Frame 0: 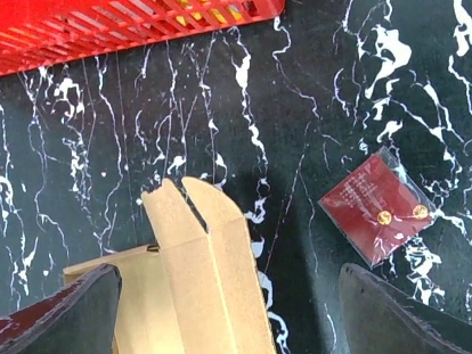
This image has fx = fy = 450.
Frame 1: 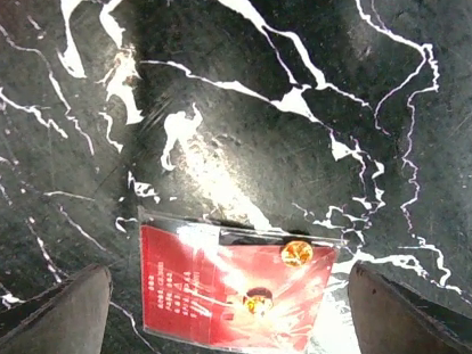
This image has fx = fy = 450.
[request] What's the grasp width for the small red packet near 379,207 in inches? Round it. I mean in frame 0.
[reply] 3
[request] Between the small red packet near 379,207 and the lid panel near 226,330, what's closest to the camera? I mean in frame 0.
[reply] lid panel
